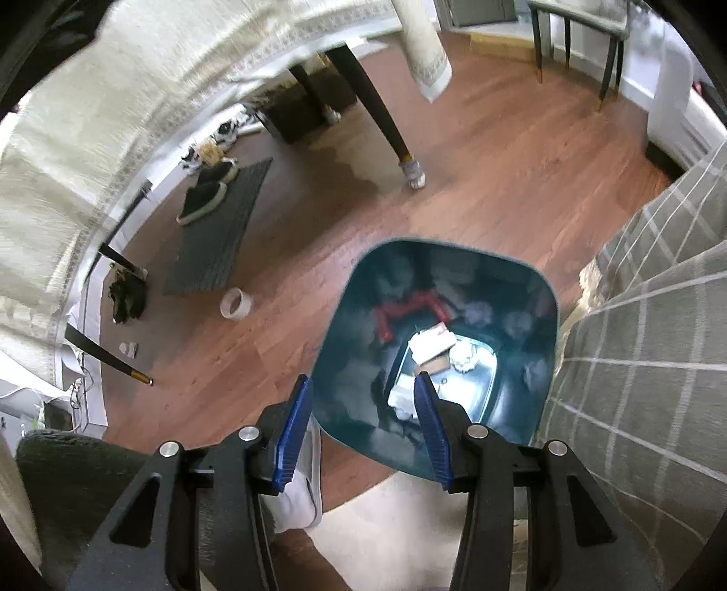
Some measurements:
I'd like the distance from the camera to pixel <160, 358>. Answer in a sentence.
It's about 76.6 centimeters away.
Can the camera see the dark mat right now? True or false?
true
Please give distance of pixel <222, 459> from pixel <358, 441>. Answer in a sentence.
It's about 22.1 centimeters.
